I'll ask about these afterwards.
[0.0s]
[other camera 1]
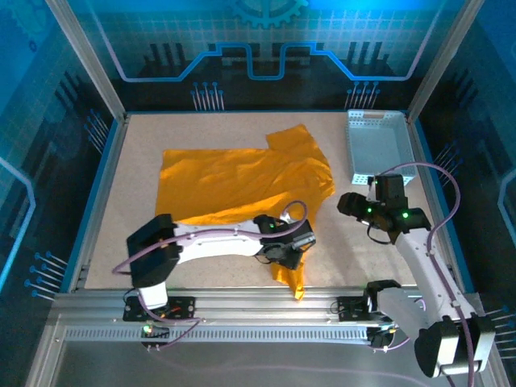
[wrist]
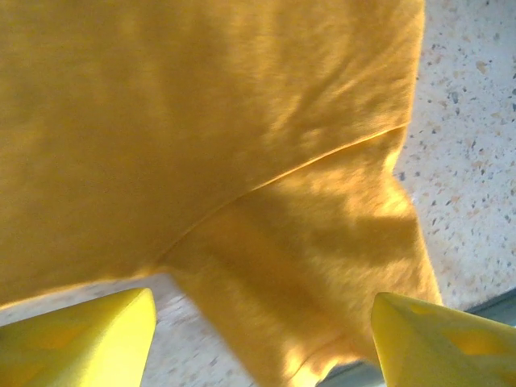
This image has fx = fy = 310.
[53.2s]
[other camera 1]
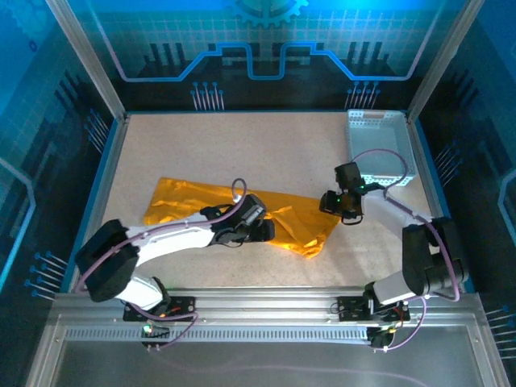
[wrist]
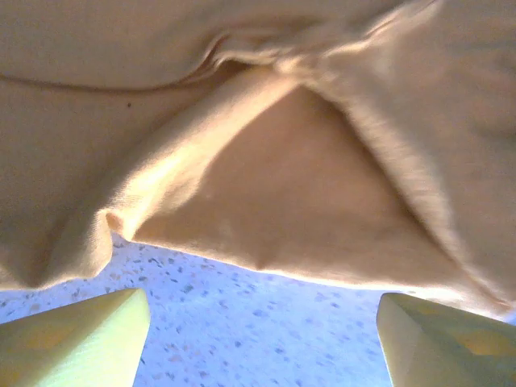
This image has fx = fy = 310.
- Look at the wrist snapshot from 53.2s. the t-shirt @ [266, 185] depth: 14.7 cm.
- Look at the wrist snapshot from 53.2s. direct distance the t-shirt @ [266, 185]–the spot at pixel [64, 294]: 9.5 cm.
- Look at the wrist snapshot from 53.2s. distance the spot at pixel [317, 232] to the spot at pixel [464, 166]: 8.1 cm.
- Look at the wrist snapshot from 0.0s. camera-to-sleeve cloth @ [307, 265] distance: 12.0 cm.
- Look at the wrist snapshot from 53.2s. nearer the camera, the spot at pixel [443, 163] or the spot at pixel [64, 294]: The spot at pixel [64, 294].
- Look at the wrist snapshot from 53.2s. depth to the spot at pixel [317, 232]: 14.8 cm.
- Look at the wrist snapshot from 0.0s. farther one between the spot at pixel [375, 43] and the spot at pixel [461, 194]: The spot at pixel [461, 194].
